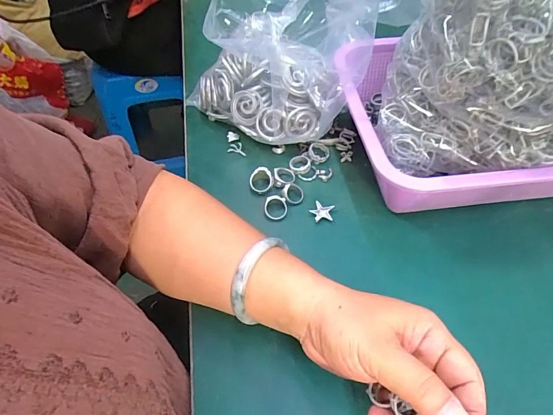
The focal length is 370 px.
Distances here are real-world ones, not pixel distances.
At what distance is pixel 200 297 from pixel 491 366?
23.7 centimetres

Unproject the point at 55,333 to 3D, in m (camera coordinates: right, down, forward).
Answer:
(-0.106, 0.061, 0.176)

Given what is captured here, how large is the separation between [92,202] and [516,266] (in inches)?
14.36

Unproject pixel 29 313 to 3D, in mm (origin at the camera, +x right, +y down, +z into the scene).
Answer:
(-115, 49, 171)

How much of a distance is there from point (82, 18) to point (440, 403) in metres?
0.901

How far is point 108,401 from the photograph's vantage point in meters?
0.183

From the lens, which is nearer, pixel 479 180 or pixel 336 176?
pixel 479 180

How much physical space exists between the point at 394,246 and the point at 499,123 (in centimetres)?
13.5

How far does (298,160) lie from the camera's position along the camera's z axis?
407 millimetres

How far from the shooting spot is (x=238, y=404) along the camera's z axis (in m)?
0.272

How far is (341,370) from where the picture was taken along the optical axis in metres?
0.216

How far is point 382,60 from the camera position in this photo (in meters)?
0.425

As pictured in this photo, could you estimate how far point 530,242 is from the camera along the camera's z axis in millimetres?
353

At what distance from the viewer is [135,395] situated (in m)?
0.200

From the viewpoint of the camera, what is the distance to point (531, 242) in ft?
1.157

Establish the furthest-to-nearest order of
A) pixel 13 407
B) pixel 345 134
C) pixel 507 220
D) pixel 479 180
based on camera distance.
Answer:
pixel 345 134 → pixel 507 220 → pixel 479 180 → pixel 13 407

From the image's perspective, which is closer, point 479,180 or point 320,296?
point 320,296

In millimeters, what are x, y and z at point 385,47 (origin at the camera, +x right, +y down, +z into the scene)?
(122, -179, 410)

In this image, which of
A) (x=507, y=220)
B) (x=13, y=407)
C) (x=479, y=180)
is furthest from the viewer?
(x=507, y=220)

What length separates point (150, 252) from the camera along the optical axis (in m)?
0.286

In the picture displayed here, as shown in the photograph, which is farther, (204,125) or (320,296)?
(204,125)

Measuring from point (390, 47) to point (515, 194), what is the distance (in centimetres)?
20.5

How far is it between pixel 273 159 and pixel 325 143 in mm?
63
